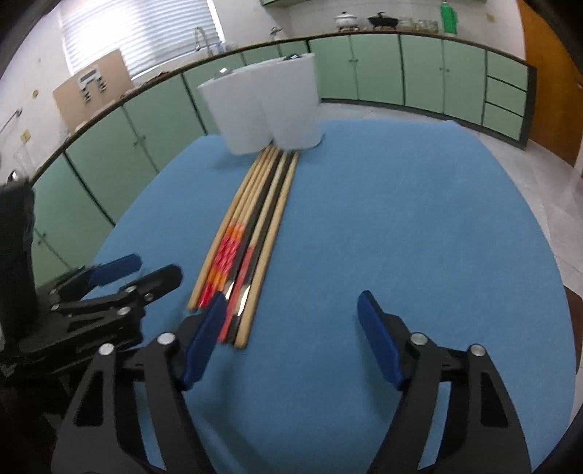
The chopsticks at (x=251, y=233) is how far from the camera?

About 0.190 m

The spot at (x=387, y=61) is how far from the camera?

About 1.327 m

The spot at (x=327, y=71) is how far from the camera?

About 1.764 m

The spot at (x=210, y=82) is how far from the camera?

About 0.216 m

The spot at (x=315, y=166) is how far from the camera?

About 0.245 m

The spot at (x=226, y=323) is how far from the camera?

About 0.138 m

